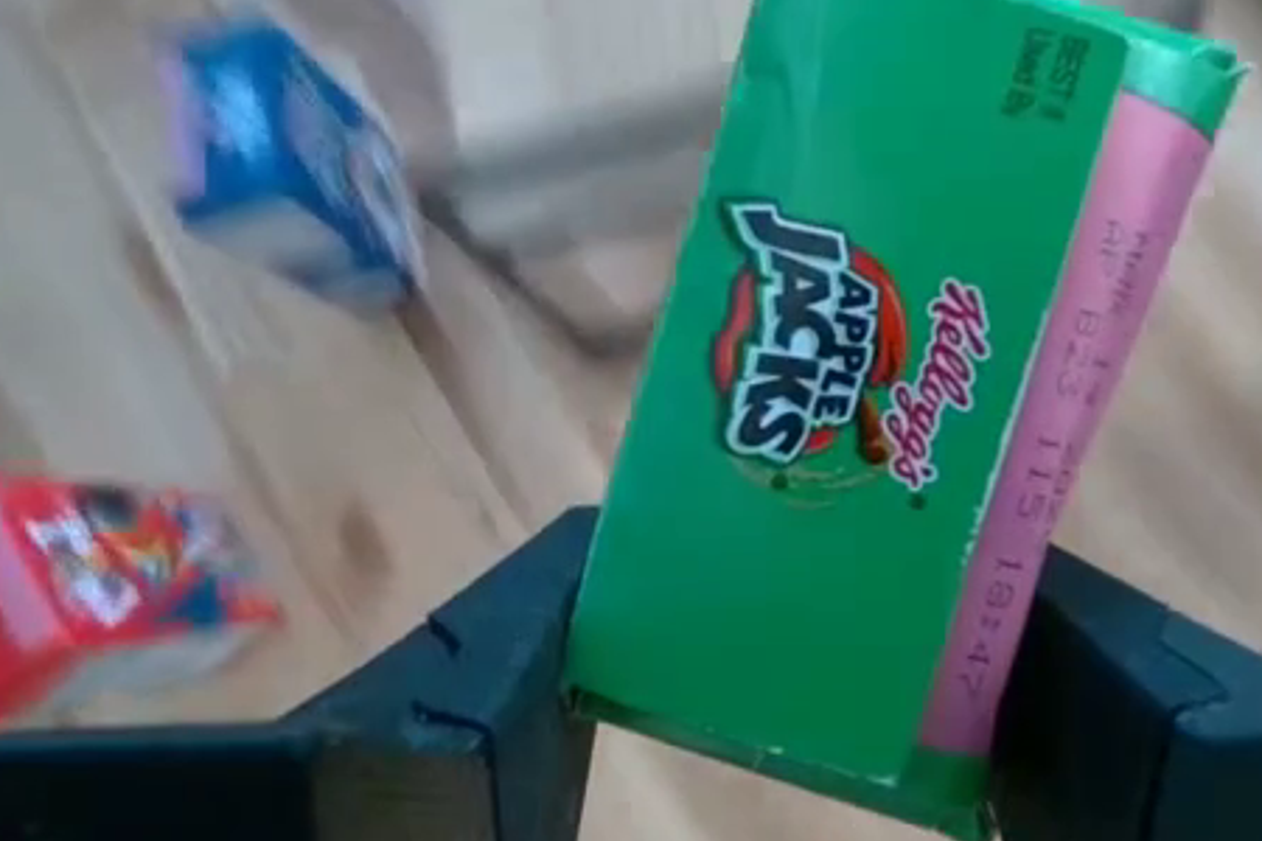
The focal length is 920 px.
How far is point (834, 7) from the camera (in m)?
0.072
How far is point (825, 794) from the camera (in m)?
0.077
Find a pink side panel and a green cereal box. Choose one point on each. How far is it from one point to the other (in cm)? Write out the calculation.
Pink side panel: at (971, 682), depth: about 7.5 cm
Green cereal box: at (904, 363), depth: about 7.3 cm
Offset in the image plane: about 2.7 cm
Depth offset = 7.5 - 7.3 = 0.2 cm
Total distance = sqrt(offset in the image plane^2 + depth offset^2) = sqrt(2.7^2 + 0.2^2) = 2.7 cm
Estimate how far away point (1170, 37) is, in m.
0.070
